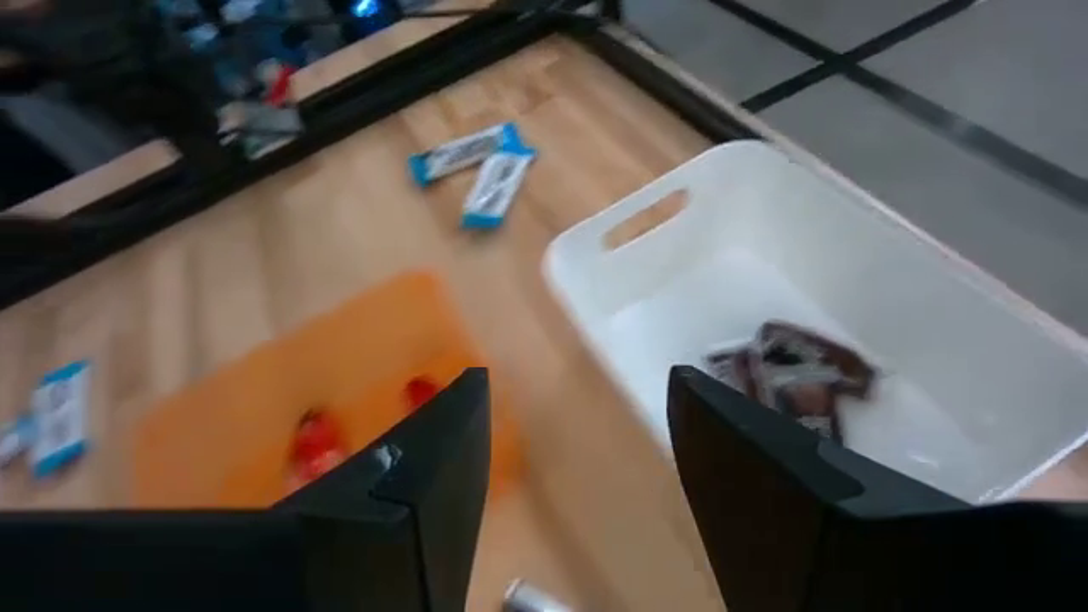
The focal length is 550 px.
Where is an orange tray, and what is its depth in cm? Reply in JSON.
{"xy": [337, 366], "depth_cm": 33.4}
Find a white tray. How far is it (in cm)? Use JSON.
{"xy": [776, 249], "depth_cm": 32.3}
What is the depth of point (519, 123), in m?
0.49
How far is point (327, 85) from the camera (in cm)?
57.3
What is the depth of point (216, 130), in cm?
48.8
